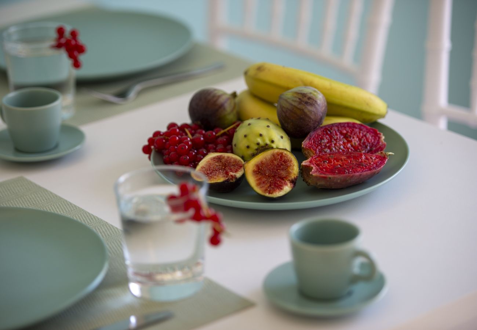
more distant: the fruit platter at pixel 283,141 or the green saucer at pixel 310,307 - the fruit platter
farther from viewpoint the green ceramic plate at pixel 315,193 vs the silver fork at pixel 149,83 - the silver fork
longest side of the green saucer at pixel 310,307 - 100 mm
